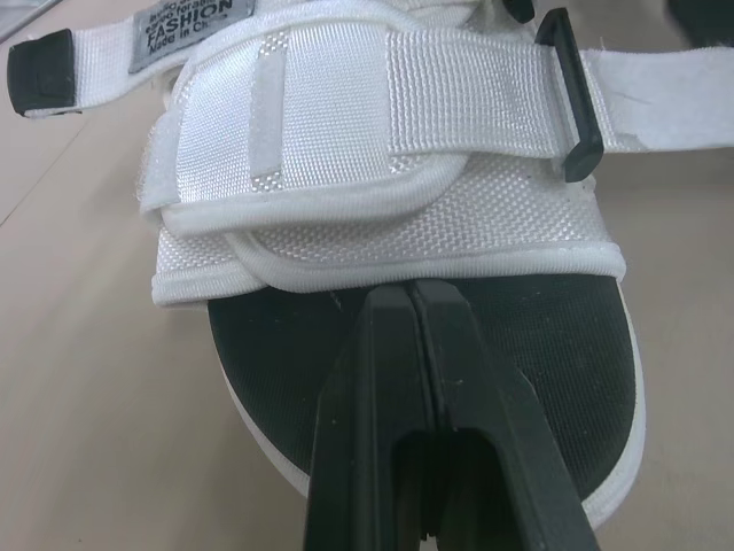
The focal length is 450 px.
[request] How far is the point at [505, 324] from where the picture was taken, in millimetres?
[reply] Roughly 97 mm.
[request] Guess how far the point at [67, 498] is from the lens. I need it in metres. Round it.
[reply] About 0.12 m.
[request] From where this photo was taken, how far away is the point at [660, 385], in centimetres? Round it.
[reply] The point at [660, 385] sits about 10 cm away.
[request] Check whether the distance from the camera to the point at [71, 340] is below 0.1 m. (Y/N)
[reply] N
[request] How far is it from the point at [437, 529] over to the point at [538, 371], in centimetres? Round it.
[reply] approx 4 cm
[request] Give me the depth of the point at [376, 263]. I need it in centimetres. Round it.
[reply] I'd estimate 9 cm.
